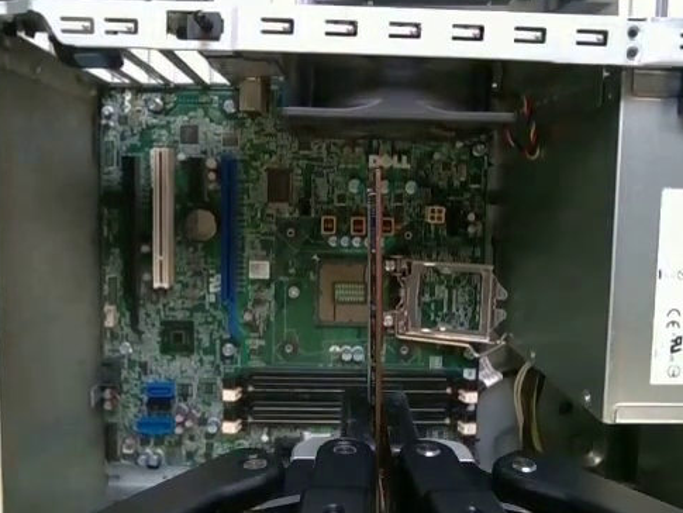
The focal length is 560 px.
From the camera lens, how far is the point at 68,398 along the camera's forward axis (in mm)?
320

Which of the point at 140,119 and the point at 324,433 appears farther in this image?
the point at 324,433

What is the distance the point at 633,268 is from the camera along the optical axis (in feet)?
0.719

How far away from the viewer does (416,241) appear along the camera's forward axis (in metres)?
0.357

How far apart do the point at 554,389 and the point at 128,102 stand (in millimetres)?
337

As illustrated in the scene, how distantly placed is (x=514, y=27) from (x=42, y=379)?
28.0cm

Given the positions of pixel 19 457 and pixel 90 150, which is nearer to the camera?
pixel 19 457

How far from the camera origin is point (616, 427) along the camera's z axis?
0.386m

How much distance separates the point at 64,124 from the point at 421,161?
21.2 cm

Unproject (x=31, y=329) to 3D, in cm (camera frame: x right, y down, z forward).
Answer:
(-15.7, 3.7, 27.9)

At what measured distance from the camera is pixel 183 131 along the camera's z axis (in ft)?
1.129

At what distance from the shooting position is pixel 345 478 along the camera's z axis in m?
0.105

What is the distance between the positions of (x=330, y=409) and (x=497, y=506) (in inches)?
10.66

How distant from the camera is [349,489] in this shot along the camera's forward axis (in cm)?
10.0

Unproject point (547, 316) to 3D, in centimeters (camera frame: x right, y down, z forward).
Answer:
(10.3, 3.0, 28.1)

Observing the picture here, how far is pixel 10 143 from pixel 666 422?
311 mm

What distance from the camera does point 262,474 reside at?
10.6 centimetres

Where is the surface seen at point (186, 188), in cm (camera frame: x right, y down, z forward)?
(-9.7, -4.3, 34.7)

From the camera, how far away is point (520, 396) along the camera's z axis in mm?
376

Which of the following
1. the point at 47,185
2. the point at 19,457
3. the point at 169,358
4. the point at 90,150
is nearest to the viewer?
the point at 19,457

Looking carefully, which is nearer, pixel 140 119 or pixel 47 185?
pixel 47 185

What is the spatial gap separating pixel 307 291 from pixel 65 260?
0.144 metres

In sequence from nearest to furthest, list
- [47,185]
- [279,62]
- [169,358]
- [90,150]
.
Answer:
1. [279,62]
2. [47,185]
3. [90,150]
4. [169,358]
